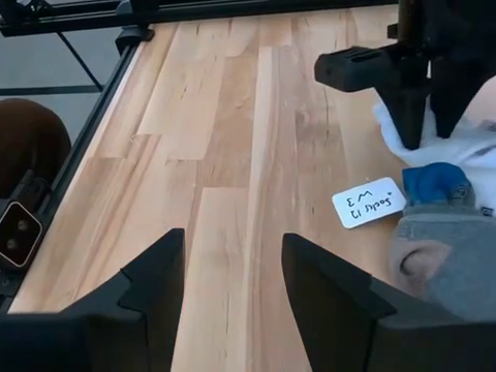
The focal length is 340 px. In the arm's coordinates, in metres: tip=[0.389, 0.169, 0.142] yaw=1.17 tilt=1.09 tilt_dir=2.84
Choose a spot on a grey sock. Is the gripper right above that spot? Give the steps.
Grey sock: at (461, 259)
Spot straight below the gripper: (259, 357)
Offset right in the image ≈ 0.124 m
Offset up in the image ≈ 0.041 m
Image right, in the arm's axes = (cos(yaw), sin(yaw)) = (cos(1.17), sin(1.17)) = (0.390, 0.921)
Image up, in the arm's axes = (-sin(yaw), cos(yaw)) = (-0.921, 0.390)
Move = offset right × image right + offset up × image up = 0.124 × (0.390, 0.921) + 0.041 × (-0.921, 0.390) = (0.011, 0.130) m
Goal = tip + move = (0.389, 0.169) + (0.011, 0.130) = (0.400, 0.299) m
Length of the move = √(0.011² + 0.130²) = 0.130 m
Lined up (within 0.02 m)? 0.130 ≥ 0.02, so no
